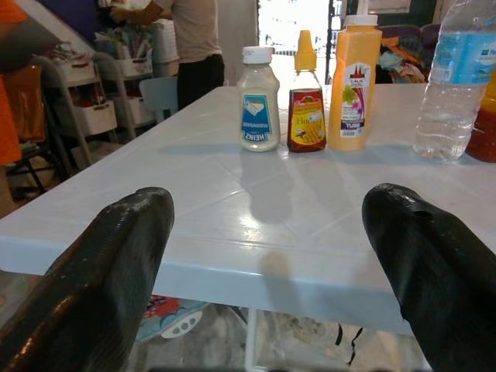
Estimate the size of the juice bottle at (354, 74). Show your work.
Physical size ≈ 16.6 cm
Endpoints: (345, 150), (362, 15)
Size in pixels = sqrt((362 - 345)^2 + (150 - 15)^2) = 136 px
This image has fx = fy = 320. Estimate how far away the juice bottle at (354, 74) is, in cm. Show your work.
Distance from the camera = focal length * physical size / size in pixels = 320 * 16.6 / 136 = 39.1 cm
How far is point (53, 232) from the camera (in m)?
0.309
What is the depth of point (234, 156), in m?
0.452
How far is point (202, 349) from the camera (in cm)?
95.2
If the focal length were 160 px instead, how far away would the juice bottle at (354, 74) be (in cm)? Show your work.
Distance from the camera = focal length * physical size / size in pixels = 160 * 16.6 / 136 = 19.5 cm
